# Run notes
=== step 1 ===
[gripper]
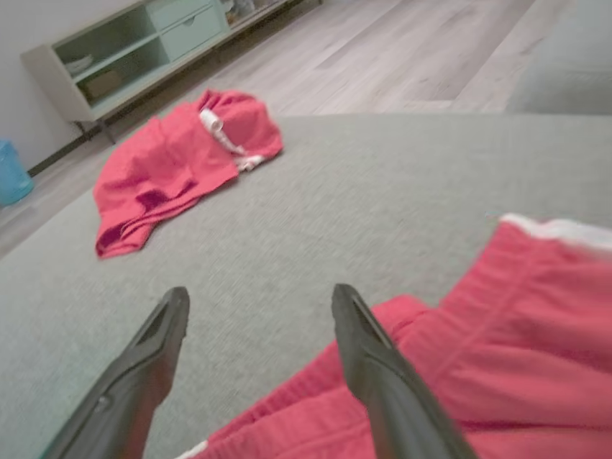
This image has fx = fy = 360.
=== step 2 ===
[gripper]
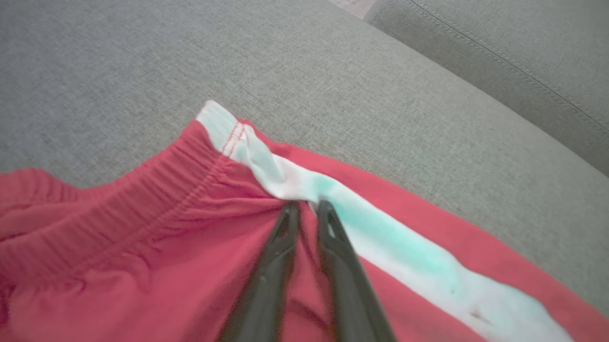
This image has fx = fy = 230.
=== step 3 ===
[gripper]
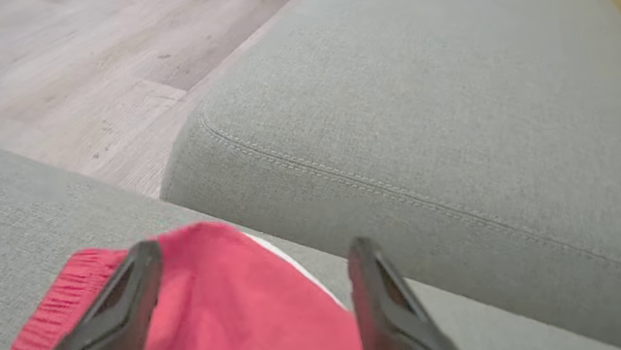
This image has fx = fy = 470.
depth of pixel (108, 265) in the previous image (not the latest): 8cm.
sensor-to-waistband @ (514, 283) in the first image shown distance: 13cm.
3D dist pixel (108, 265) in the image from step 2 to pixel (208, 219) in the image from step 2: 4cm.
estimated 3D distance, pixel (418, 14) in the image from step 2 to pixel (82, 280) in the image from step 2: 41cm.
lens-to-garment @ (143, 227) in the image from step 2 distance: 9cm.
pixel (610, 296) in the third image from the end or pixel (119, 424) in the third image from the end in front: Pixel (119, 424) in the third image from the end.
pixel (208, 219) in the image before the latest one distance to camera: 9cm.
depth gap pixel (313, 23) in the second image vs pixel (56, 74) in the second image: 6cm.
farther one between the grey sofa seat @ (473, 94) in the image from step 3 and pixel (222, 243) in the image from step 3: The grey sofa seat @ (473, 94) in the image from step 3.
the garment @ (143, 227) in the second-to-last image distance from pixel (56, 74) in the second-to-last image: 11cm.
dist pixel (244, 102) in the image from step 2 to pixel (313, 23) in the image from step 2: 10cm.
